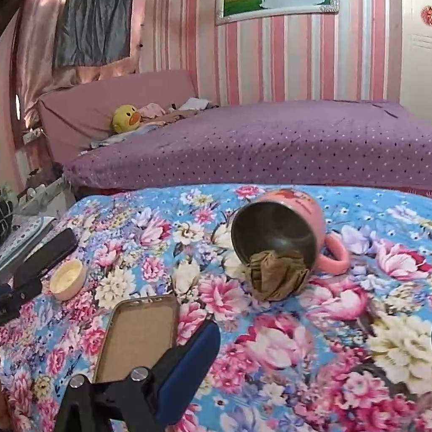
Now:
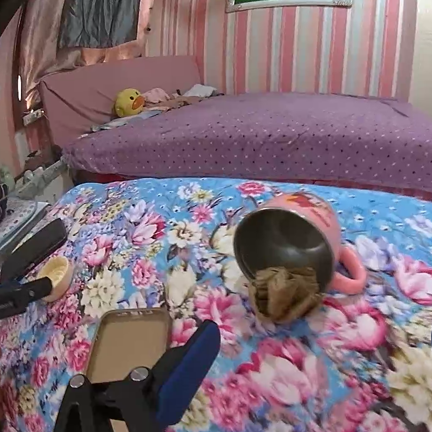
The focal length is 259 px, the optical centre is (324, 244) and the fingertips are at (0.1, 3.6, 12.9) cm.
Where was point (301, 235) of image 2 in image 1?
[289, 225]
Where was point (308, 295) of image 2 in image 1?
[295, 271]
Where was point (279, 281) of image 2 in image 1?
[270, 260]
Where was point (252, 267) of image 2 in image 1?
[247, 254]
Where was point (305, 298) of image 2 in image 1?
[293, 275]
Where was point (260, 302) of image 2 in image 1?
[255, 282]
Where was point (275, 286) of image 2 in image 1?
[266, 264]
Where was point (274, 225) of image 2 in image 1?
[265, 217]
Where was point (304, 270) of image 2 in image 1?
[292, 253]
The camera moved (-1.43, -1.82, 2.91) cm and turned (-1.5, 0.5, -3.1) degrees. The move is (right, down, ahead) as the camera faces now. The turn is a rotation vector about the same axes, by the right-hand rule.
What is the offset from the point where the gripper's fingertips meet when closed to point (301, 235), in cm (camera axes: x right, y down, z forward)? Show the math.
Same point in image 1: (289, 225)
Lens distortion: small
With the camera's turn undone = (289, 225) rotated by (1.5, -0.5, 3.1) degrees = (288, 216)
Disparity in y = 216 - 235 = -19 px
Pixels from centre = 216 - 244 = -28 px
Depth = (focal length * move down - pixels from centre * move ahead) / disparity = (259 * (-1.82) - (-28) * 2.91) / (-19) = (-471.38 - (-81.48)) / (-19) = -389.9 / (-19) = 20.5 cm
Right of the camera = (x - centre x) * depth / focal length = (301 - 324) * 20.5 / 259 = -1.8 cm
Down from the camera = (y - centre y) * depth / focal length = (235 - 244) * 20.5 / 259 = -0.7 cm
Offset = (right, down, depth) - fingertips = (-1.8, -0.7, 20.5) - (0.1, 3.6, 12.9) = (-1.9, -4.3, 7.6) cm
Between the fingers? no
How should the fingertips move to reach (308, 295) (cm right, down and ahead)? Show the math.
Same point in image 1: (295, 271)
Lens distortion: small
With the camera's turn undone = (295, 271) rotated by (1.5, -0.5, 3.1) degrees = (292, 263)
Disparity in y = 263 - 295 = -32 px
Pixels from centre = 263 - 244 = 19 px
Depth = (focal length * move down - pixels from centre * move ahead) / disparity = (259 * (-1.82) - 19 * 2.91) / (-32) = (-471.38 - 55.29) / (-32) = -526.67 / (-32) = 16.5 cm
Right of the camera = (x - centre x) * depth / focal length = (308 - 324) * 16.5 / 259 = -1.0 cm
Down from the camera = (y - centre y) * depth / focal length = (295 - 244) * 16.5 / 259 = 3.2 cm
Offset = (right, down, depth) - fingertips = (-1.0, 3.2, 16.5) - (0.1, 3.6, 12.9) = (-1.1, -0.4, 3.6) cm
Between the fingers? no
